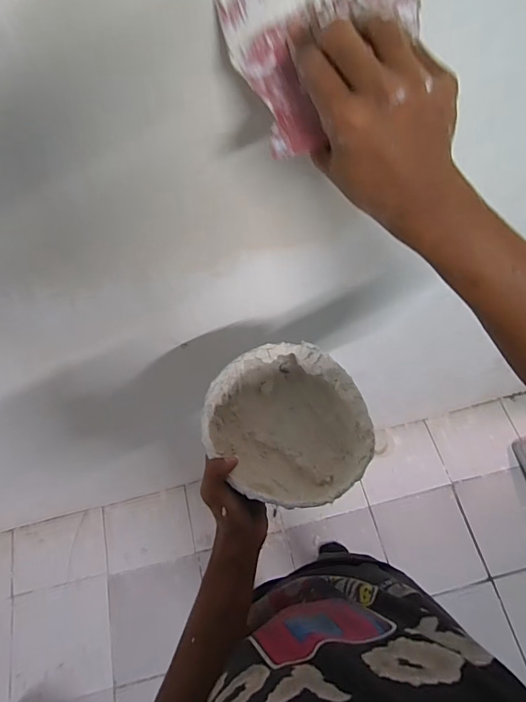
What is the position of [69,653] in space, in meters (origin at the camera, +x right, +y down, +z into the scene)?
(-0.540, 0.843, 1.164)

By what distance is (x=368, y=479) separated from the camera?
1387 millimetres

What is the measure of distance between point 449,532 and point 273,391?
1068 millimetres

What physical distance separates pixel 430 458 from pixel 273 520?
56.9cm

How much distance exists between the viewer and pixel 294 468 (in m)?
0.52

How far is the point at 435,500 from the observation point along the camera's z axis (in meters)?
1.34

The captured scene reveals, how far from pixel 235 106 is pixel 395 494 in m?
1.33

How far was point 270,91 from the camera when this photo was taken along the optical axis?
0.27 metres

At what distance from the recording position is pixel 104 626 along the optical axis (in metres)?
1.19

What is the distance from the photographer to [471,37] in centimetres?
89.5

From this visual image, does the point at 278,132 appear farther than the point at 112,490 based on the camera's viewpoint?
No

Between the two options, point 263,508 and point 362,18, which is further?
point 263,508

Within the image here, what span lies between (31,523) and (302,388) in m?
1.20

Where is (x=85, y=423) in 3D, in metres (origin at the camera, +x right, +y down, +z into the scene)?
(-0.551, 0.224, 1.292)

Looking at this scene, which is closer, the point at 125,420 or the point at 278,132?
the point at 278,132

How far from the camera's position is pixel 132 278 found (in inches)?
17.77

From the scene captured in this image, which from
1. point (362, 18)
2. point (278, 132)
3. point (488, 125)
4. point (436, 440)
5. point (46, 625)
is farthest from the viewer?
point (436, 440)

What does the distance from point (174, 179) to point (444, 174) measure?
210 mm

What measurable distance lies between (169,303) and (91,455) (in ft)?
3.31

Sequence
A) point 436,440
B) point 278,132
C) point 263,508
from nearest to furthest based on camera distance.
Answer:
point 278,132 → point 263,508 → point 436,440

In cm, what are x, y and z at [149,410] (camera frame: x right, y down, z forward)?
(-37.0, 19.3, 135.5)

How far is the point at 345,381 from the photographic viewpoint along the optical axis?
1.629 feet

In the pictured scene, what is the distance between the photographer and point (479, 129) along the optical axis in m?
1.00
